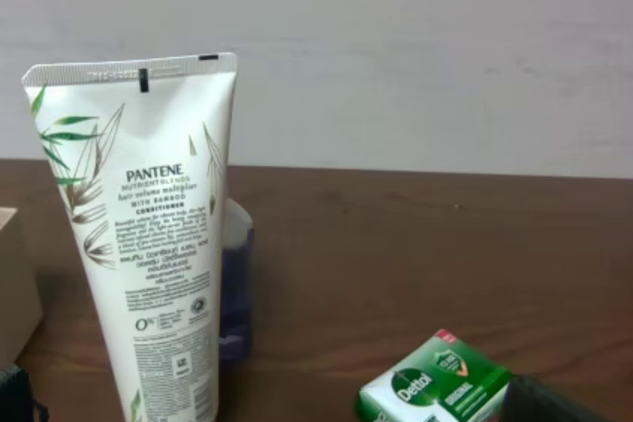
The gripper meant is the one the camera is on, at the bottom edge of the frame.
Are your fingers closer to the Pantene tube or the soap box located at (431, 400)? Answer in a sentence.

The Pantene tube is the closer one.

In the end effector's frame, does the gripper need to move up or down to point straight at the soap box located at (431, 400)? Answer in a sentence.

Move down.

